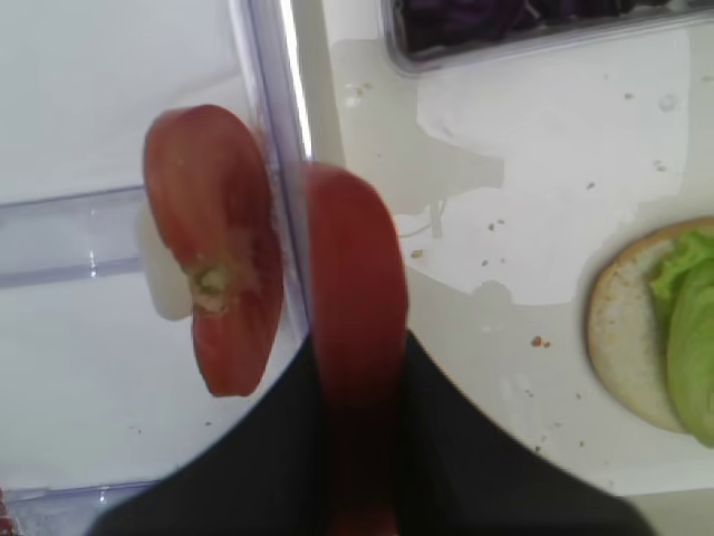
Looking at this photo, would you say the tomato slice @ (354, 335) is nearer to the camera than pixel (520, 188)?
yes
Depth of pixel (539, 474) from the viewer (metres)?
0.06 m
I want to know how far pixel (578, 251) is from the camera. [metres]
0.21 m
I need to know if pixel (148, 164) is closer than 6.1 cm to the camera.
no
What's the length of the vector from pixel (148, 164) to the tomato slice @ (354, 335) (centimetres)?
8 cm
